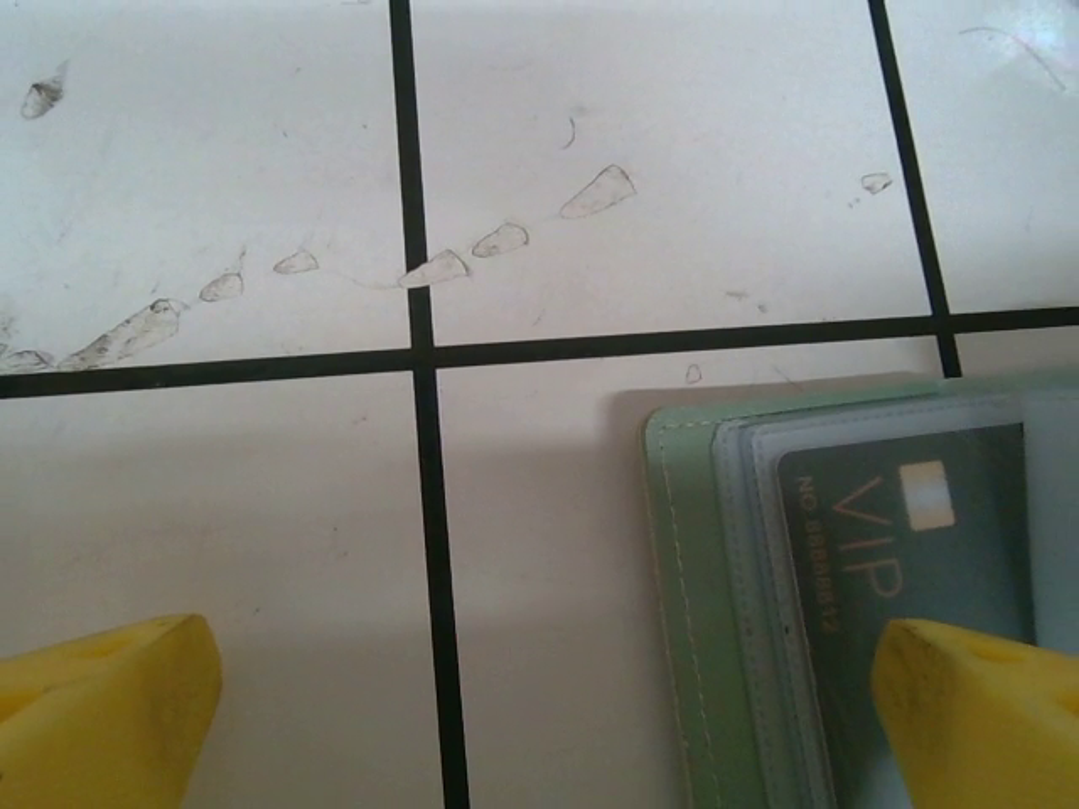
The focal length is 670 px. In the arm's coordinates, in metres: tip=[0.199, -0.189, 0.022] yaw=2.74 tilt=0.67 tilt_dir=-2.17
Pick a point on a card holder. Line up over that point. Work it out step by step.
Card holder: at (683, 590)
Spot straight below the gripper: (530, 634)
Gap right in the picture ≈ 0.026 m
Gap up in the picture ≈ 0.008 m
Picture right, in the arm's axes = (cos(yaw), sin(yaw)) = (cos(2.74), sin(2.74)) = (-0.920, 0.391)
Picture up, in the arm's axes = (-sin(yaw), cos(yaw)) = (-0.391, -0.920)
Move = gap right × picture right + gap up × picture up = 0.026 × (-0.920, 0.391) + 0.008 × (-0.391, -0.920) = (-0.027, 0.003) m
Target = tip + move = (0.199, -0.189) + (-0.027, 0.003) = (0.172, -0.186) m
Distance to move = √((-0.027)² + 0.003²) = 0.027 m
Lined up before the move (within 0.02 m)? 0.027 ≥ 0.02, so no
